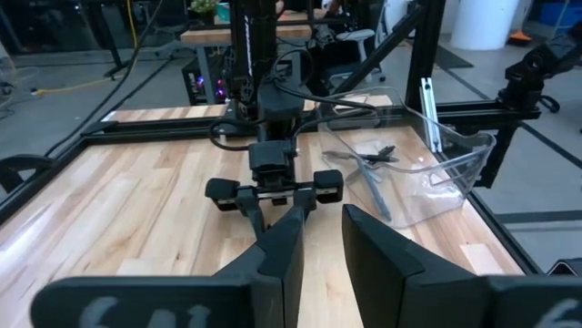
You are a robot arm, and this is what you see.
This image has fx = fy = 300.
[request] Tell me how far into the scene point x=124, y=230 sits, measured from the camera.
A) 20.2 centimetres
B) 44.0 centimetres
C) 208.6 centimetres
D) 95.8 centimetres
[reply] B)
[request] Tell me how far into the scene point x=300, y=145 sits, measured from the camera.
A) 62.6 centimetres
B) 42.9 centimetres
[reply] A)
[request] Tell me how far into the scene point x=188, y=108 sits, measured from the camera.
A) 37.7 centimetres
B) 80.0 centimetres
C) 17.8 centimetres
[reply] B)
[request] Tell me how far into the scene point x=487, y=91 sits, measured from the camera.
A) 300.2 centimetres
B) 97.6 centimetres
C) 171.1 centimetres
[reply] A)
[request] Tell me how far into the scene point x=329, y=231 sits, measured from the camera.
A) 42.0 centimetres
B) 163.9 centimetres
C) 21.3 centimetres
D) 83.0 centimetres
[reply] A)
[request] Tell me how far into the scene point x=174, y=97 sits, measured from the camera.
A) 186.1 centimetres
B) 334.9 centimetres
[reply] B)
